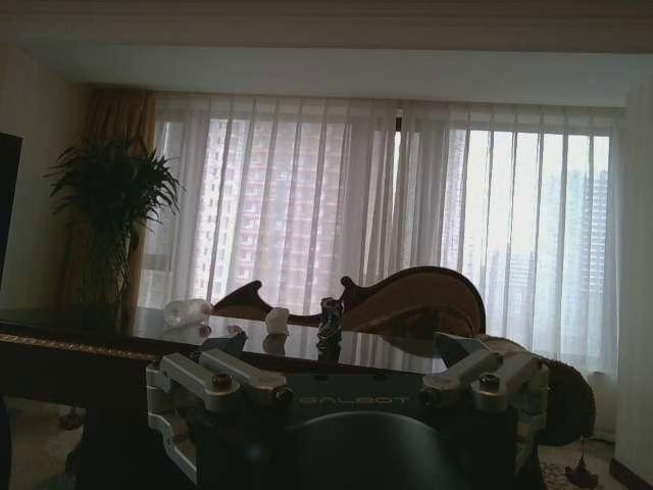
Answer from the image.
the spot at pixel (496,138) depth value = 2952 mm.
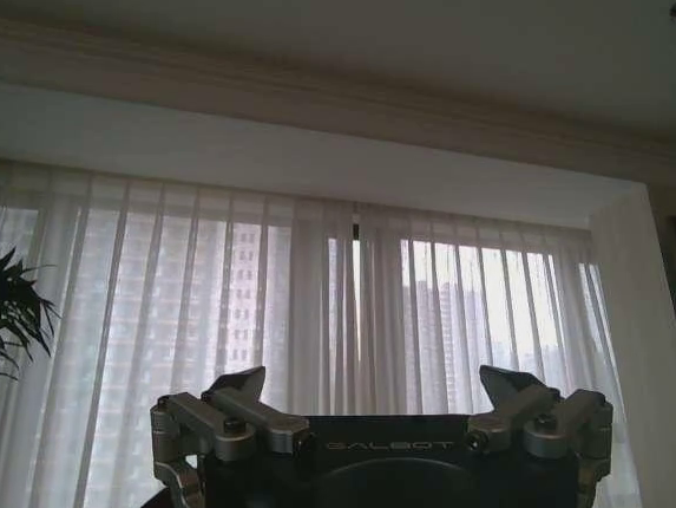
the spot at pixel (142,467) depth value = 2181 mm.
